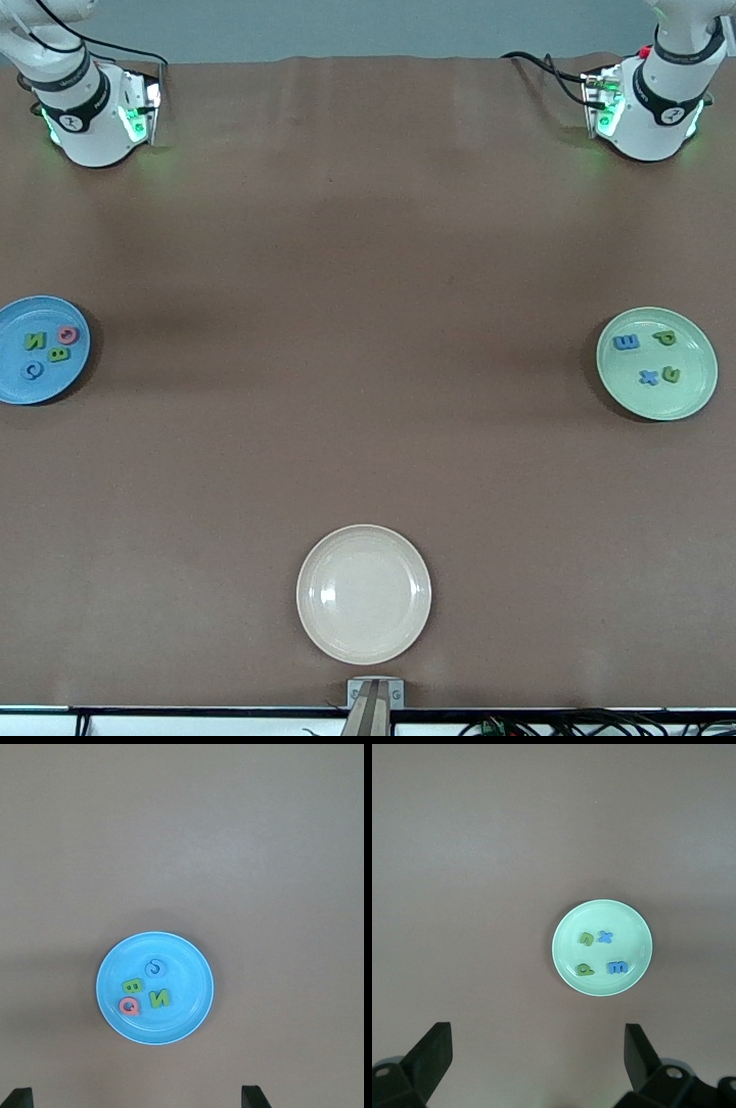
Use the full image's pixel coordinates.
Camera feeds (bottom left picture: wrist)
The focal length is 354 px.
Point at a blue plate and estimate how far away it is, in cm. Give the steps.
Position in the image: (154, 989)
Edges: (95, 988), (213, 988)
Span in pixels = 213 - 95 = 118 px
Real span ≈ 20.0 cm
Depth = focal length * real span / span in pixels = 354 * 20.0 / 118 = 60.0 cm
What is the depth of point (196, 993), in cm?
61.4
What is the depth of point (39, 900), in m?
0.592
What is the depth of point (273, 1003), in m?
0.625
